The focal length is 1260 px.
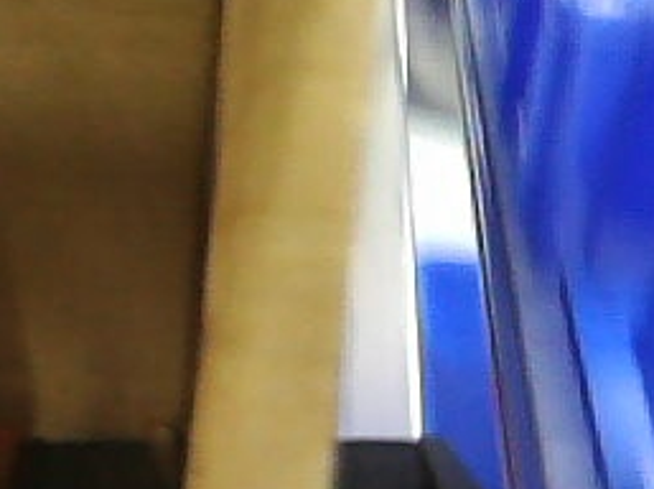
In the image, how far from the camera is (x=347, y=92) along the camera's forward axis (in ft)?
0.209

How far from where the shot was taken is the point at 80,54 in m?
0.241

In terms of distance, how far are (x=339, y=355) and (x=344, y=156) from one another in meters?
0.011

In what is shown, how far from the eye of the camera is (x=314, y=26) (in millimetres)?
64

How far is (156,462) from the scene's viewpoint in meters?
0.103

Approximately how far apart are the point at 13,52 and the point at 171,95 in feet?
0.110

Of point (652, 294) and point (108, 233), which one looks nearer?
point (108, 233)

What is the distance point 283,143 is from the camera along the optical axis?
0.211 ft

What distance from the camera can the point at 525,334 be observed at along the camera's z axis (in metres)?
0.608

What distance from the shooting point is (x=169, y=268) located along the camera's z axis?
25.6cm

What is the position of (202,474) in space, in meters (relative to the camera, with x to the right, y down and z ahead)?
(-0.007, 0.012, 0.067)

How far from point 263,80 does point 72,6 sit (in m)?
0.183

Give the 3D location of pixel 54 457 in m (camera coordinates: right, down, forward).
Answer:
(-0.023, 0.018, 0.105)

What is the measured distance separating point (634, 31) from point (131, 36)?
0.373 m

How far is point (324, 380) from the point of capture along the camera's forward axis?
6.6 cm

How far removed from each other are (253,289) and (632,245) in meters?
0.590

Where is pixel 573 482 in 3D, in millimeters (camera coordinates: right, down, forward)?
(102, 99, 543)

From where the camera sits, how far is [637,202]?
623 millimetres
